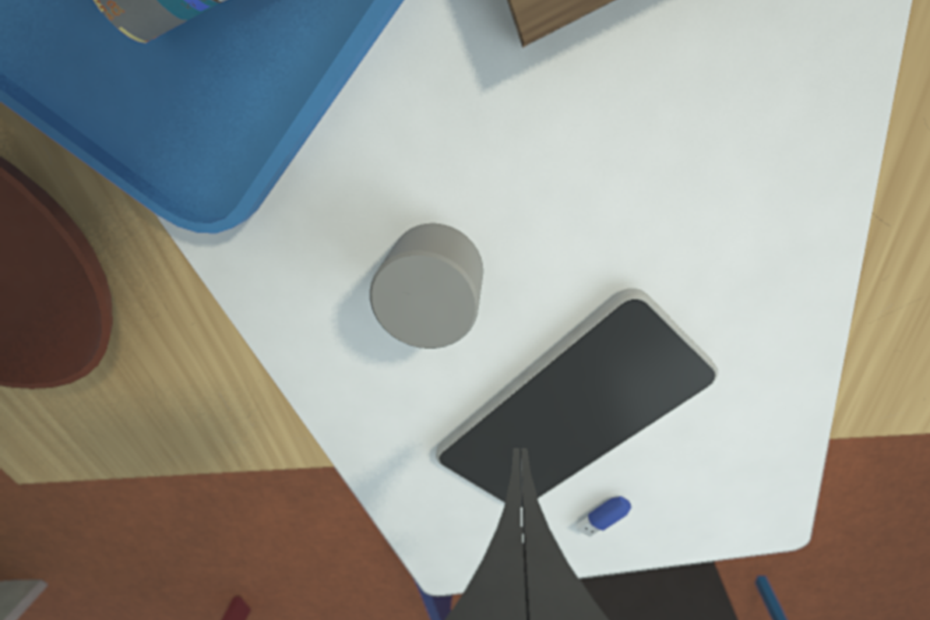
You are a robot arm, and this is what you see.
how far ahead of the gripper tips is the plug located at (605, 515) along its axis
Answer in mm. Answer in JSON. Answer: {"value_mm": 56}
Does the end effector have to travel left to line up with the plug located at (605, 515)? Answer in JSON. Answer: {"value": false}
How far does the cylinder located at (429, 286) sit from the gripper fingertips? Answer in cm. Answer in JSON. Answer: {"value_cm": 6.8}
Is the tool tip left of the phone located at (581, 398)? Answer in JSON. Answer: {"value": true}
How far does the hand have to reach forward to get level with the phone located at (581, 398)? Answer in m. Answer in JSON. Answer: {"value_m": 0.058}
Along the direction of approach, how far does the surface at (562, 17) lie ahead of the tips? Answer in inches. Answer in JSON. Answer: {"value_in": 2.0}
